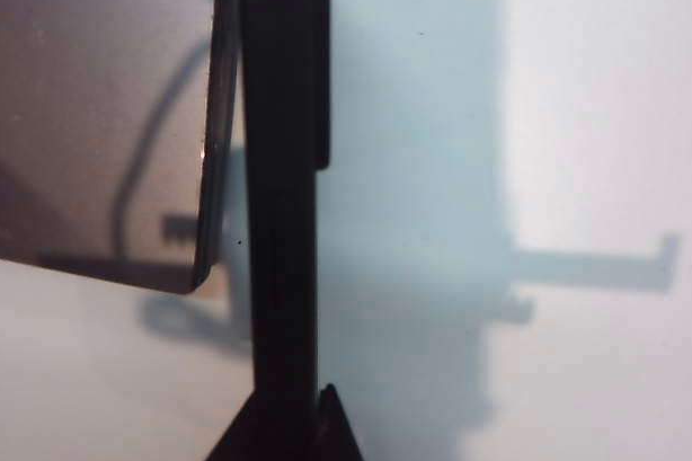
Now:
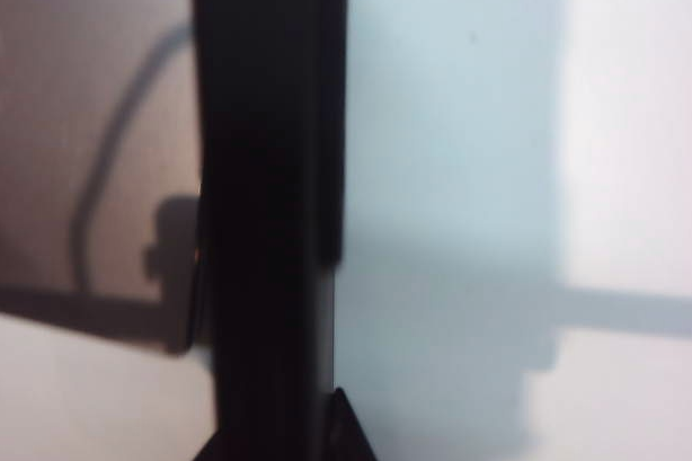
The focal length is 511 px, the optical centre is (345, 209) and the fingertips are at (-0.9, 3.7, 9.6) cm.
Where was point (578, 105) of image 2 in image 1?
[517, 92]
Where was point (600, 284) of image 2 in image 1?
[544, 248]
